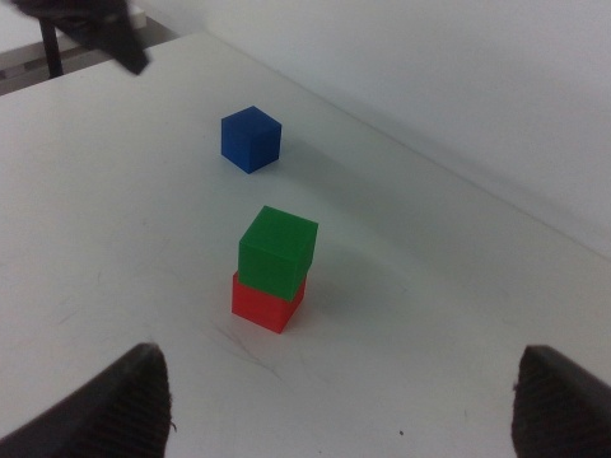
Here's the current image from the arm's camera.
With respect to the gripper, is the red cube seen at 261,307 located on the left or on the right? Use a full sentence.
Answer:
Relative to my fingers, the red cube seen at 261,307 is on my left.
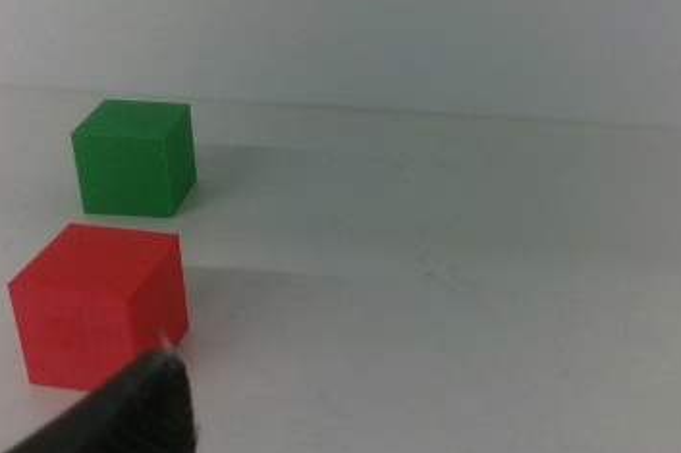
With respect to the gripper, is the green cube seen at 134,153 located on the left or on the right? Use a full sentence.
Answer:
Relative to my fingers, the green cube seen at 134,153 is on my left.
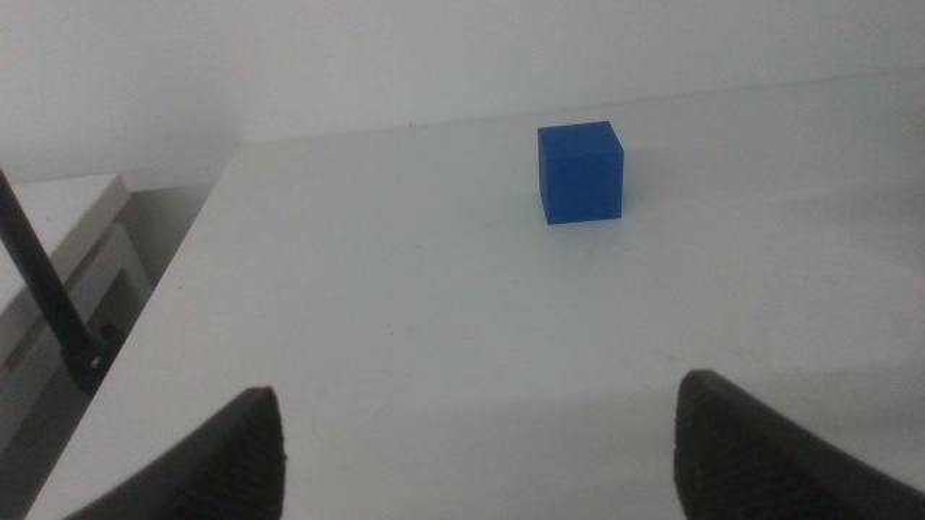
With respect to the gripper, is the blue cube located on the left or on the right? Use a full sentence.
Answer:
Relative to my fingers, the blue cube is on my right.
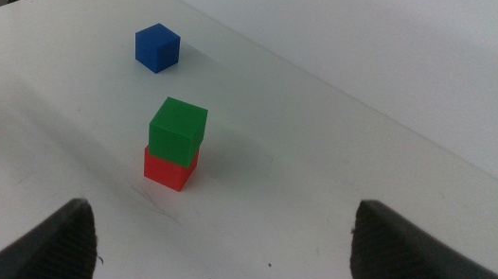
With respect to the gripper, is the green cube seen at 177,126 located on the left or on the right? Use a full sentence.
Answer:
Relative to my fingers, the green cube seen at 177,126 is on my left.
